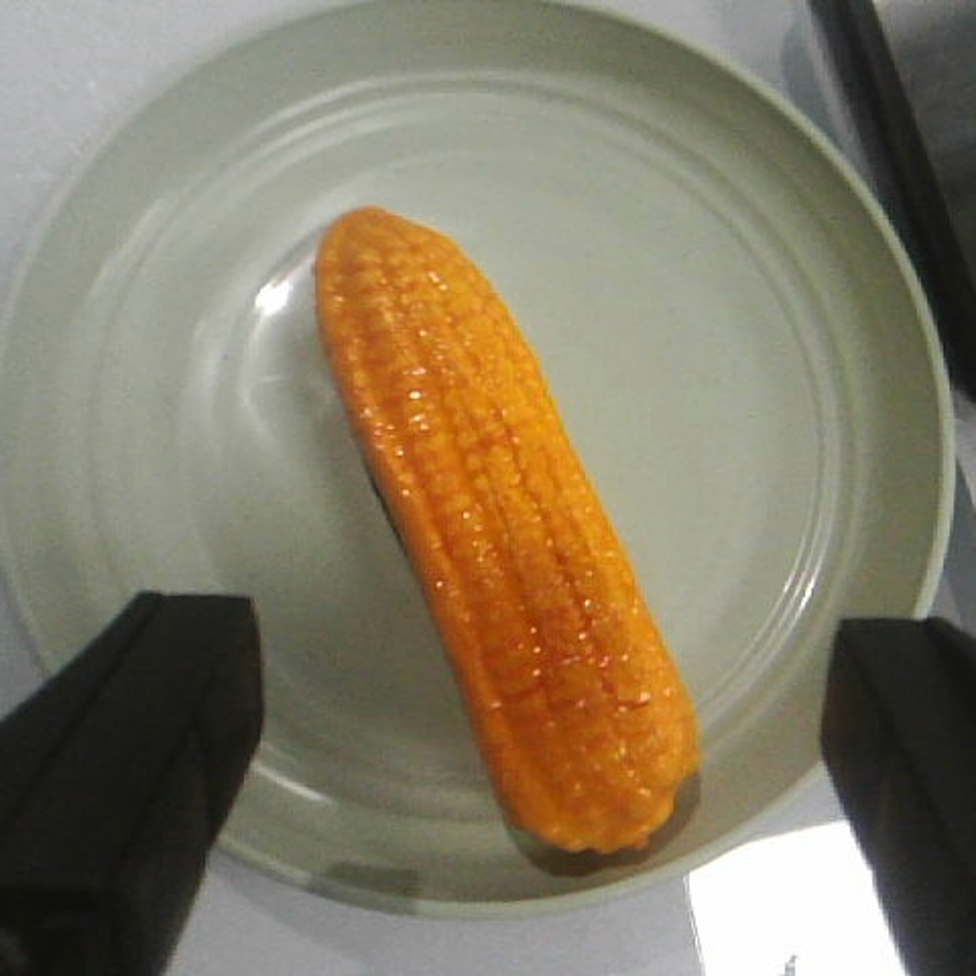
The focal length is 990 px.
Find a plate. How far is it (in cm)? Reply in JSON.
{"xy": [708, 285], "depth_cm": 24.9}
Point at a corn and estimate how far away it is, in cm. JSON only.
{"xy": [564, 669], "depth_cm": 18.2}
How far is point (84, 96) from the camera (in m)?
0.245
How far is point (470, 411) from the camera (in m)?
0.192
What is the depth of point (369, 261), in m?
0.199
